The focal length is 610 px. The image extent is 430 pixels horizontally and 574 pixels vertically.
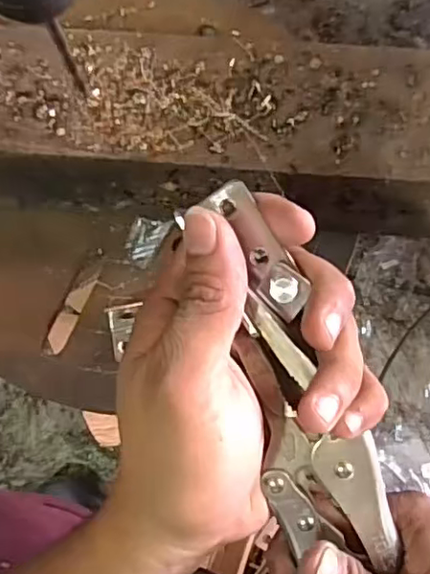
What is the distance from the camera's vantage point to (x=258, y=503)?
25.2cm

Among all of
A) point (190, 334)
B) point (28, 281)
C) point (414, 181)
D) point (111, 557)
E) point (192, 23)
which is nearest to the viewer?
point (190, 334)

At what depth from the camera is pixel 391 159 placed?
13.31 inches

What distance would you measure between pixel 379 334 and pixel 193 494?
762 millimetres

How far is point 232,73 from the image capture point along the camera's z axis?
36.1cm

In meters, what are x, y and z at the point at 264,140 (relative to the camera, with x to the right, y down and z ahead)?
(0.029, -0.079, 0.348)

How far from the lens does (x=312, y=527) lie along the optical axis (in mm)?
257

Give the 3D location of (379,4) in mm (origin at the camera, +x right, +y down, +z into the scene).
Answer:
(289, -482, 1102)

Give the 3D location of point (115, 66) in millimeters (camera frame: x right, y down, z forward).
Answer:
(-55, -122, 366)

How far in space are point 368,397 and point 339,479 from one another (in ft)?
0.14

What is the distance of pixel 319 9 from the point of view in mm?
1092

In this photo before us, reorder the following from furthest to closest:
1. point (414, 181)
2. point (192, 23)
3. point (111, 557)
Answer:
1. point (192, 23)
2. point (414, 181)
3. point (111, 557)

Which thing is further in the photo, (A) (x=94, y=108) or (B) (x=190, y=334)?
(A) (x=94, y=108)

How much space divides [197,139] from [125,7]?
0.18 m

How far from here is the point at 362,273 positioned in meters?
0.94

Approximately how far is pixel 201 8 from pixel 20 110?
0.18 m

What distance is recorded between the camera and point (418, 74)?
0.36 metres

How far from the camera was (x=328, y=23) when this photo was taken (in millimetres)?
1102

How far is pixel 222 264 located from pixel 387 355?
2.441 feet

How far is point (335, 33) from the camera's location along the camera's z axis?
1.11 metres

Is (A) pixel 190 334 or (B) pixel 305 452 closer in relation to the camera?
(A) pixel 190 334

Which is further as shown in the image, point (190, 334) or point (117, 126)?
point (117, 126)

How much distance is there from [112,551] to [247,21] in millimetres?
384
